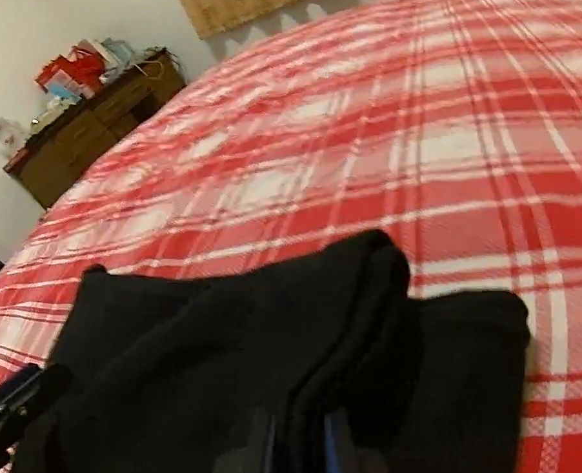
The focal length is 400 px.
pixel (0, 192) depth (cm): 183.9
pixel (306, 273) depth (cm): 15.2
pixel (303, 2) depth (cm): 196.1
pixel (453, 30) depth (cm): 51.9
